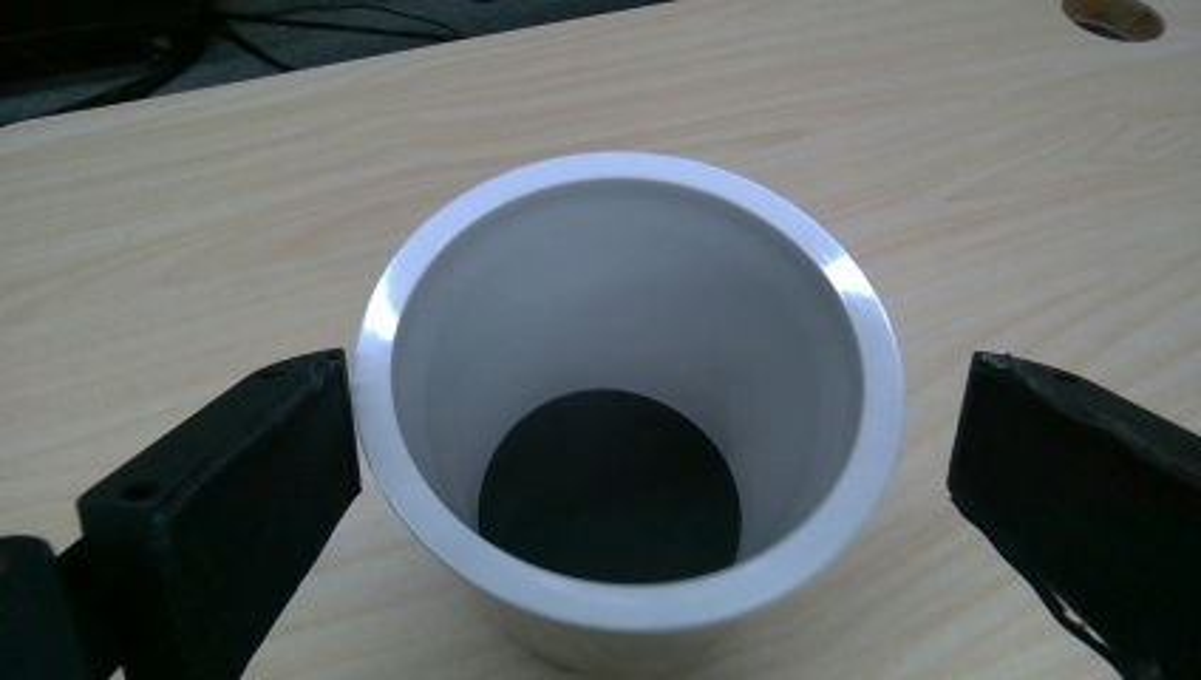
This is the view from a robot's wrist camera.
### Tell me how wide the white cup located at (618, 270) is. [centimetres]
9

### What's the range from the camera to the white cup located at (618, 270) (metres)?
0.14

